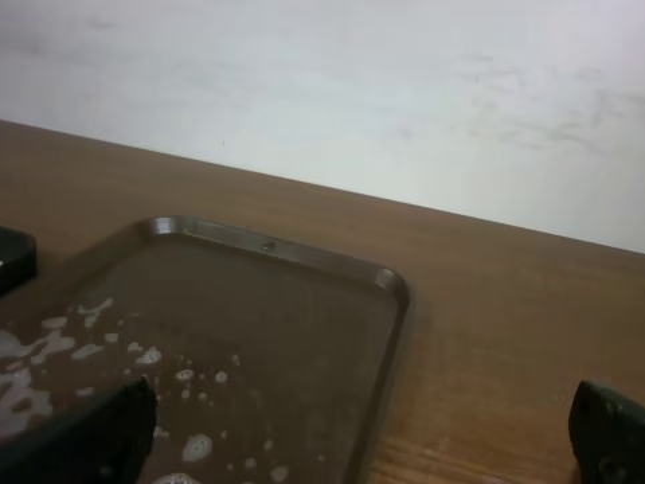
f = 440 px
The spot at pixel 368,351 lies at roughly 35 cm from the camera.
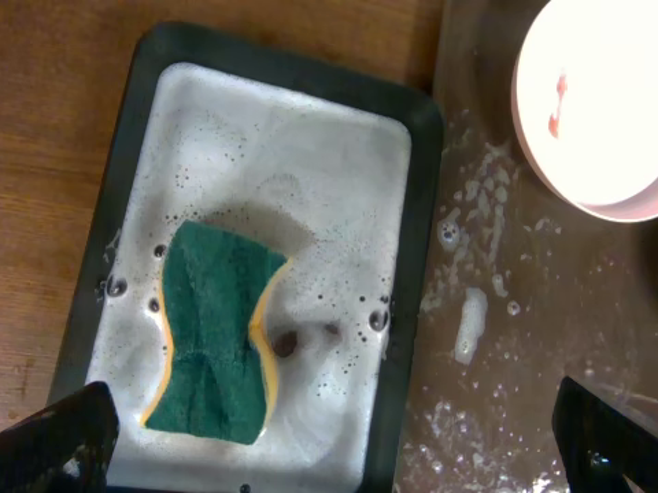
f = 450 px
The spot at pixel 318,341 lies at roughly 29 cm from the camera.
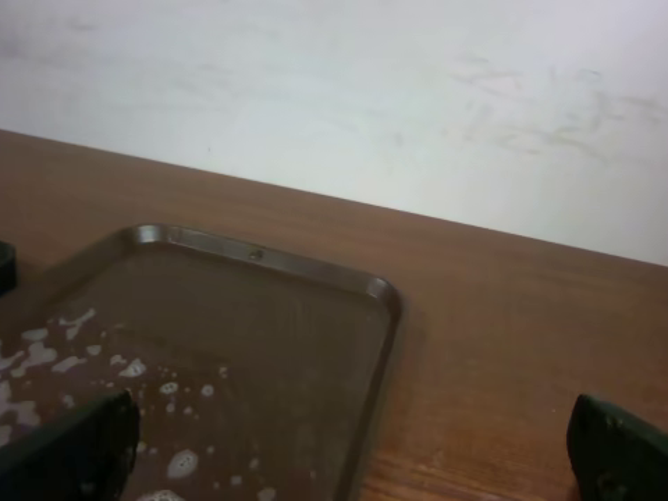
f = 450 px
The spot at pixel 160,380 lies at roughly 32 cm from the camera.
